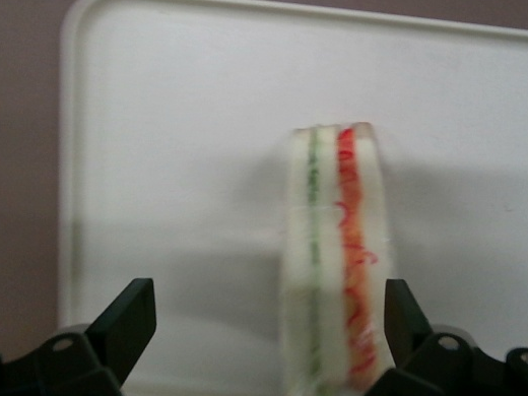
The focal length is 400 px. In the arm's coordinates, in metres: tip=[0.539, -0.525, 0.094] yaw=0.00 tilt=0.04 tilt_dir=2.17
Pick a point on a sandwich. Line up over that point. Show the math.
Sandwich: at (335, 265)
Going straight down, the gripper lands at: (278, 258)
Error right in the image ≈ 0.027 m
Error up in the image ≈ 0.001 m
Image right, in the arm's axes = (cos(yaw), sin(yaw)) = (cos(0.00), sin(0.00)) = (1.000, 0.000)
Image up, in the arm's axes = (-sin(yaw), cos(yaw)) = (0.000, 1.000)
Move = error right × image right + error up × image up = 0.027 × (1.000, 0.000) + 0.001 × (0.000, 1.000) = (0.027, 0.001) m
Target = tip + move = (0.539, -0.525) + (0.027, 0.001) = (0.566, -0.524) m
Distance to move = √(0.027² + 0.001²) = 0.027 m
Lined up already (within 0.02 m)? 0.027 ≥ 0.02, so no
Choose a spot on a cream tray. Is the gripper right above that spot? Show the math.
Cream tray: at (179, 113)
Going straight down, the gripper lands at: (278, 258)
Error right in the image ≈ -0.064 m
Error up in the image ≈ 0.070 m
Image right, in the arm's axes = (cos(yaw), sin(yaw)) = (cos(0.00), sin(0.00)) = (1.000, 0.000)
Image up, in the arm's axes = (-sin(yaw), cos(yaw)) = (0.000, 1.000)
Move = error right × image right + error up × image up = -0.064 × (1.000, 0.000) + 0.070 × (0.000, 1.000) = (-0.064, 0.070) m
Target = tip + move = (0.539, -0.525) + (-0.064, 0.070) = (0.475, -0.455) m
Distance to move = √((-0.064)² + 0.070²) = 0.095 m
Lined up (within 0.02 m)? 0.095 ≥ 0.02, so no
